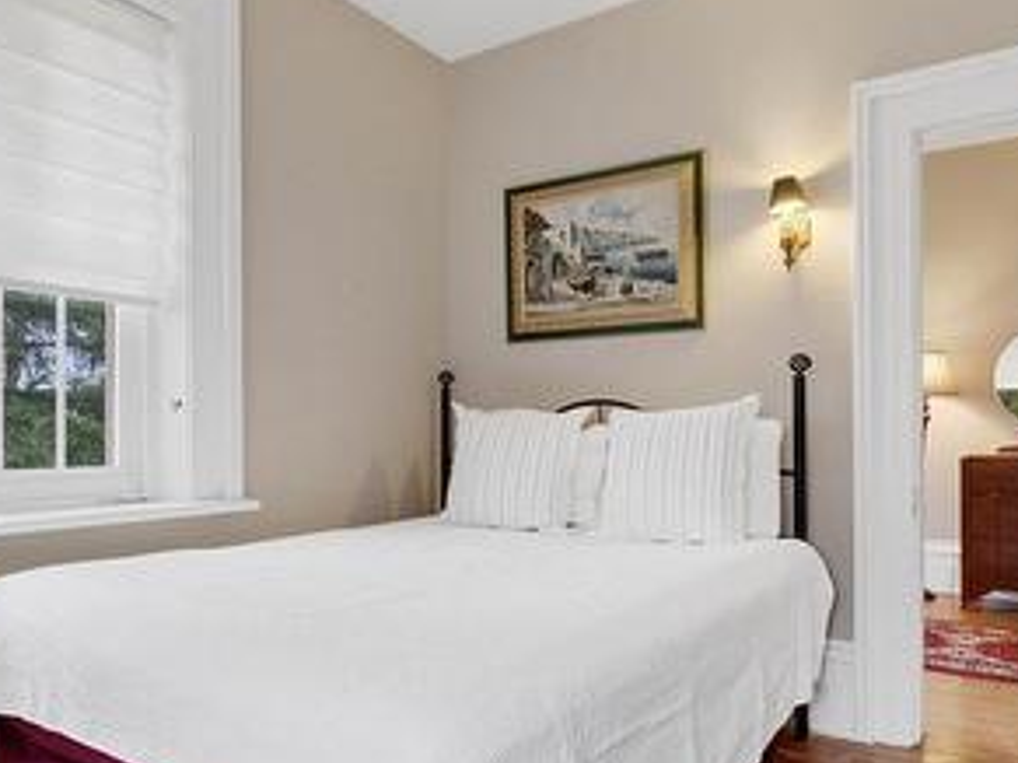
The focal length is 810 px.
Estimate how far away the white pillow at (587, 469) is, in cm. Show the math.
Opposite edges: (597, 422), (580, 529)
Physical span ≈ 37.3 cm
Apparent span = √((597 − 580)² + (529 − 422)²) = 108 px
Distance = focal length × physical span ÷ apparent span = 810 × 37.3 ÷ 108 = 279.7 cm
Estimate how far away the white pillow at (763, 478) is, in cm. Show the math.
Opposite edges: (767, 417), (763, 538)
Physical span ≈ 38.8 cm
Apparent span = √((767 − 763)² + (538 − 417)²) = 121 px
Distance = focal length × physical span ÷ apparent span = 810 × 38.8 ÷ 121 = 259.7 cm
